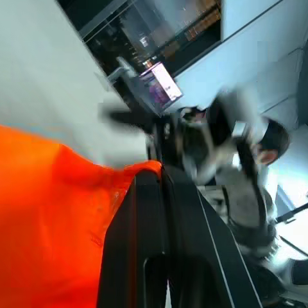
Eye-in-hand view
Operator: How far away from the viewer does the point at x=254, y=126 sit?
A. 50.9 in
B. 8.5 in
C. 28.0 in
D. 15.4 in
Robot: B.
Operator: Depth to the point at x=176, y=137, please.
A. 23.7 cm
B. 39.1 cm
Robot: A.
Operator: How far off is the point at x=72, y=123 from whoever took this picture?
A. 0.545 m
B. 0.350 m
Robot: B.
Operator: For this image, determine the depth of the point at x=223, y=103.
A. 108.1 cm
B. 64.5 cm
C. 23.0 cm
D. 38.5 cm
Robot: C.
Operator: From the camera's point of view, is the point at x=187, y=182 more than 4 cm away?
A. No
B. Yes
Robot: B.
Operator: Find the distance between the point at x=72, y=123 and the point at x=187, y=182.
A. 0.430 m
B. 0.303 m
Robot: B.
